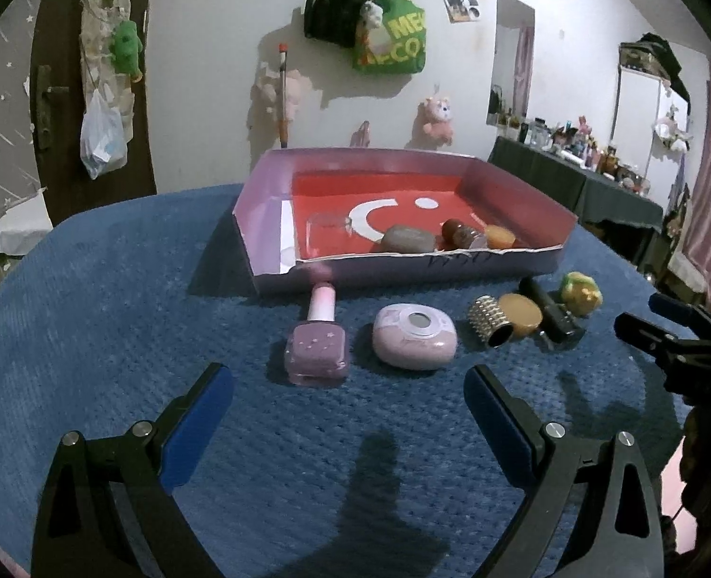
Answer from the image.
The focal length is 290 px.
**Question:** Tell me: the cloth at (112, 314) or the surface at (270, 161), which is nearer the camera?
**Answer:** the cloth at (112, 314)

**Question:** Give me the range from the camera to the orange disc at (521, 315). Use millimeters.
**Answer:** ~190mm

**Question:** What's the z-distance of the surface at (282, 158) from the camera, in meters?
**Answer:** ~0.350m

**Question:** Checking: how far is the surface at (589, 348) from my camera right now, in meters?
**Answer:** ~0.182m

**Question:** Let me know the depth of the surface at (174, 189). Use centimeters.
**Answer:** ~122.0cm

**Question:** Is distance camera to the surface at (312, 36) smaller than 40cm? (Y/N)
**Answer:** N

